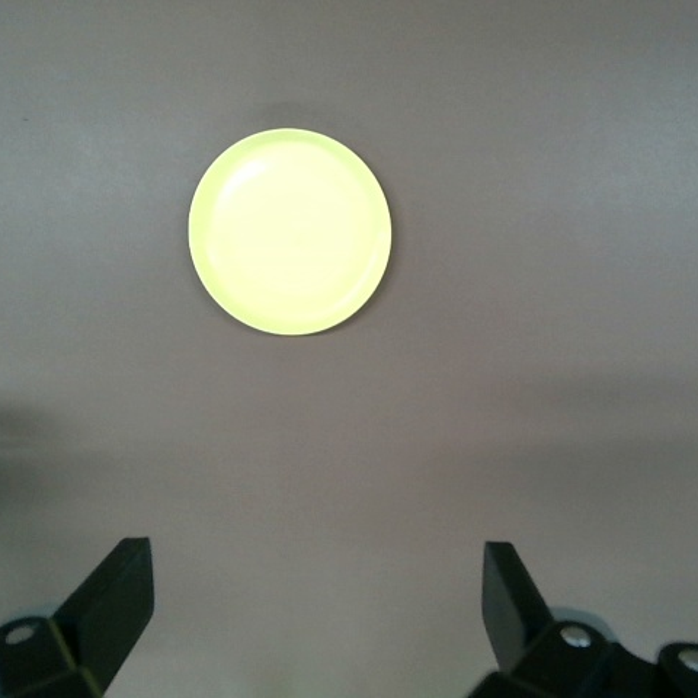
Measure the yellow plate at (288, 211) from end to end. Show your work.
Actual span ≈ 18.5 cm
Edge pixels: (290, 128), (290, 333)
Apparent span = 333 − 128 = 205 px
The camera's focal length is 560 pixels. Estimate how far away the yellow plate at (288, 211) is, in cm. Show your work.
Distance from the camera = focal length × actual span ÷ apparent span = 560 × 18.5 ÷ 205 = 50.5 cm
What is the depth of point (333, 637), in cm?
59.8
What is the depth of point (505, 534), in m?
0.58
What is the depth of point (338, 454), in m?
0.56
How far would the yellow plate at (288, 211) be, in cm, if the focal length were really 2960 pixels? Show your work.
Distance from the camera = focal length × actual span ÷ apparent span = 2960 × 18.5 ÷ 205 = 267.1 cm
